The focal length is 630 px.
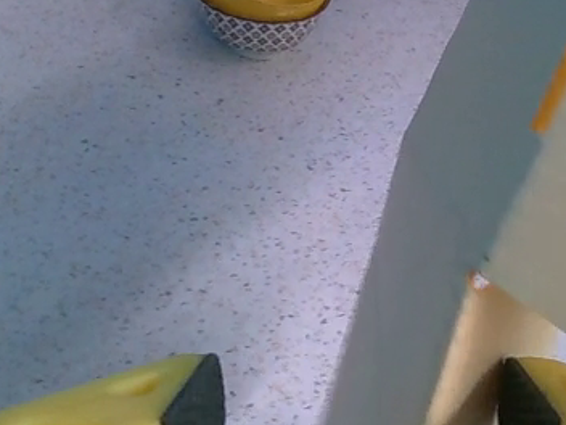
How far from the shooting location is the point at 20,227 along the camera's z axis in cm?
42.0

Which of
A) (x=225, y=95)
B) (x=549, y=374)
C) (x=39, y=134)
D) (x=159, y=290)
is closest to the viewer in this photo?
(x=549, y=374)

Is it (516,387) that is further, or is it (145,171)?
(145,171)

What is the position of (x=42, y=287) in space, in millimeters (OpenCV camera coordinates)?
(-143, 44, 397)

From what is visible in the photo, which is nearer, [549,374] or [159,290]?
[549,374]

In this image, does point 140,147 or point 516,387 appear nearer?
point 516,387

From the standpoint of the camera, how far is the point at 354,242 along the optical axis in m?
0.44

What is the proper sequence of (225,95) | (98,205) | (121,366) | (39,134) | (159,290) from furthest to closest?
1. (225,95)
2. (39,134)
3. (98,205)
4. (159,290)
5. (121,366)

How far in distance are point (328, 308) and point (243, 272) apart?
6.0cm

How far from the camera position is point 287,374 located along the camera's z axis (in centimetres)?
37.7

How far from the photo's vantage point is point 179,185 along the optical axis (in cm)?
45.5

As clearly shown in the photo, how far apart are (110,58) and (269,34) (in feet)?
0.45

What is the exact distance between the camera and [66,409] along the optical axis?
0.251 ft

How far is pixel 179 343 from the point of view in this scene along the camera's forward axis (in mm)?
384

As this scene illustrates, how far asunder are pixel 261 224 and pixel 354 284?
0.253 ft

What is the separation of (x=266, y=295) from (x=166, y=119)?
0.557 feet

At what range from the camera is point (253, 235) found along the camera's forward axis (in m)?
0.44

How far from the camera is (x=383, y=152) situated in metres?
0.50

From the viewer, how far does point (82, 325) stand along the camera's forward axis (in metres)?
0.38

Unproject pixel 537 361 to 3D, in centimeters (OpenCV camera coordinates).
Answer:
(3.5, 2.0, 8.4)

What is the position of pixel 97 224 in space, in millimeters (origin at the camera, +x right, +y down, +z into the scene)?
(-121, 7, 428)

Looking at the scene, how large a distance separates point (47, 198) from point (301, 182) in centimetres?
17.4

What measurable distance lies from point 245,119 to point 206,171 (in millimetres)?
62
